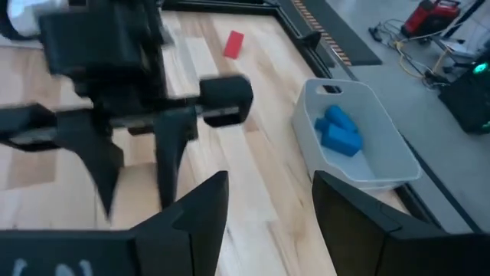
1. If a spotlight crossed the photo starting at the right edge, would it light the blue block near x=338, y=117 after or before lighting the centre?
before
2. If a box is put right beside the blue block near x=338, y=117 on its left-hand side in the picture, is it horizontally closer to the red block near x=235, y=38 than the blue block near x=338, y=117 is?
yes
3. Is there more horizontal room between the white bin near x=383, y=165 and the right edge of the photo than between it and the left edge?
no
